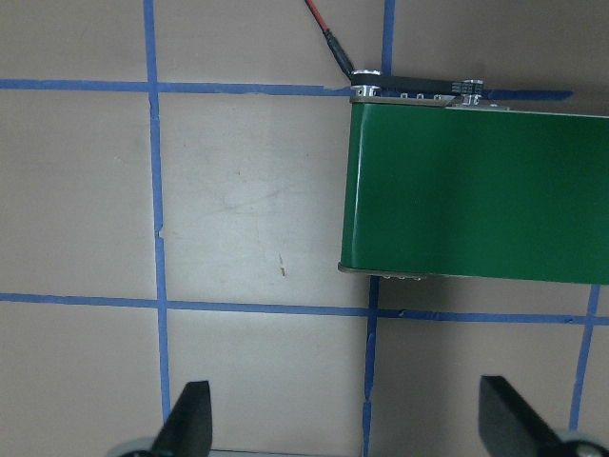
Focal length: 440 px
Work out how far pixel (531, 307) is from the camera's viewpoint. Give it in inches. It's about 19.2 in away.
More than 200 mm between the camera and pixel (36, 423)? yes
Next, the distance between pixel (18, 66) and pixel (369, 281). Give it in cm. About 43.4 cm, straight-line.
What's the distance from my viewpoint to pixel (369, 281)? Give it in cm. Close to 48.9 cm.
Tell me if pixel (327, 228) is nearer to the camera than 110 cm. yes
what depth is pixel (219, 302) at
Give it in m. I'd estimate 0.502 m.
